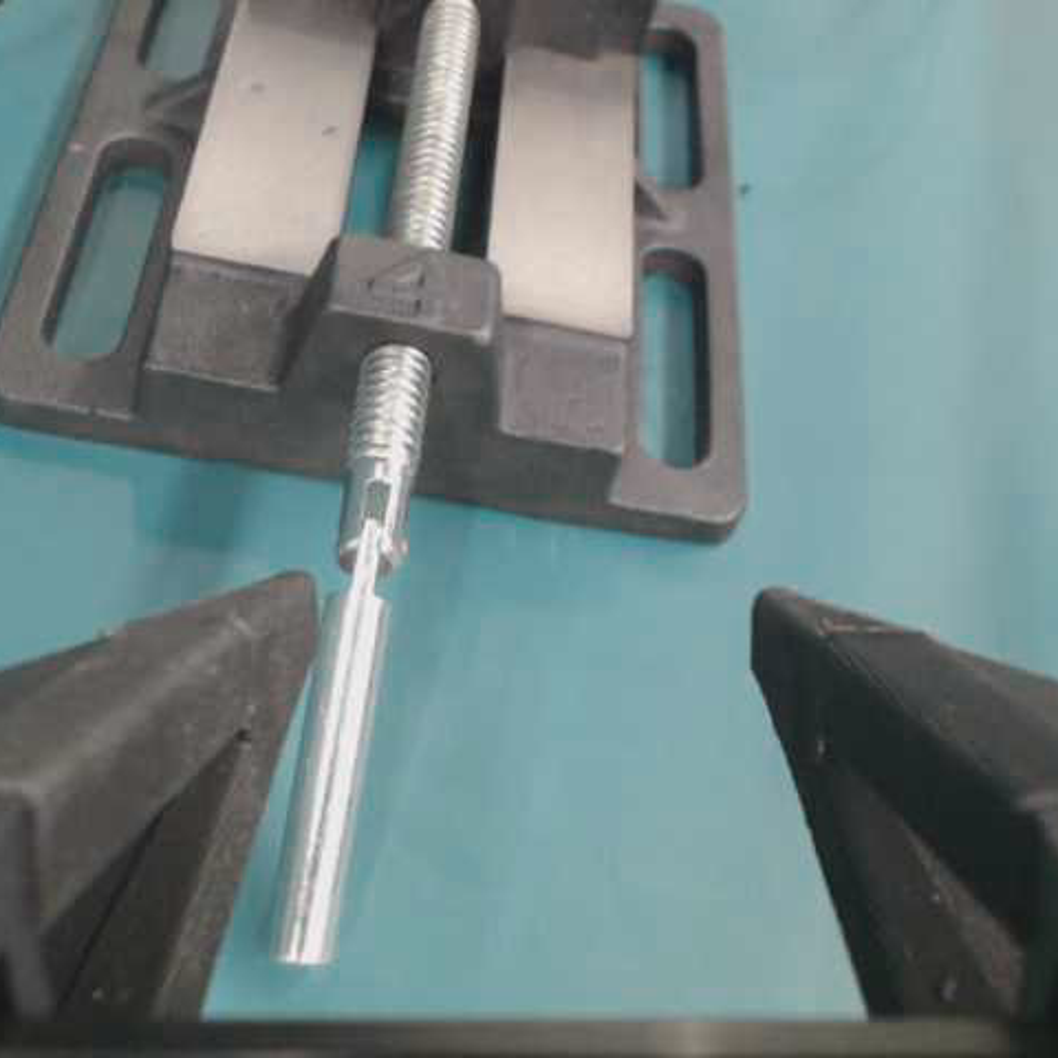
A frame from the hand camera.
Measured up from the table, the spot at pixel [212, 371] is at 0.028 m.
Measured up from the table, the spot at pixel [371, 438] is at 0.046 m.
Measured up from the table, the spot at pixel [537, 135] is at 0.028 m.
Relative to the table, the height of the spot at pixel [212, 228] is 0.029 m.
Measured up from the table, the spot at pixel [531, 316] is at 0.029 m.
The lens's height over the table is 0.246 m.
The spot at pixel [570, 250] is 0.028 m above the table.
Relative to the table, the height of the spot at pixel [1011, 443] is 0.000 m.
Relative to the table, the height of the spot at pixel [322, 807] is 0.038 m.
